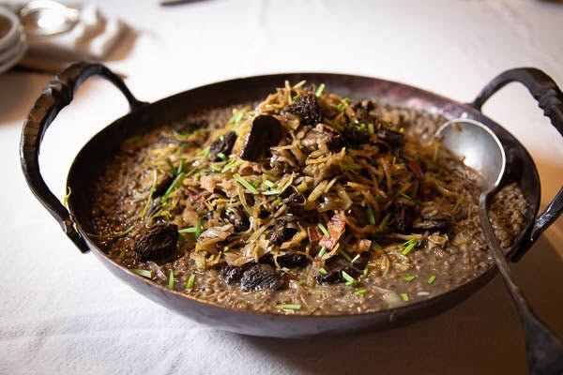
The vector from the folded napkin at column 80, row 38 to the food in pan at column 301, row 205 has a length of 42.4 centimeters.
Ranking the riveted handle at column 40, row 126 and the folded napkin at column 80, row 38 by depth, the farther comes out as the folded napkin.
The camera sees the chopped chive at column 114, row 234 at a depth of 52.7 centimeters.
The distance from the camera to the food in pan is 51.6 centimeters.
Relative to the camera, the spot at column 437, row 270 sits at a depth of 49.3 centimeters.
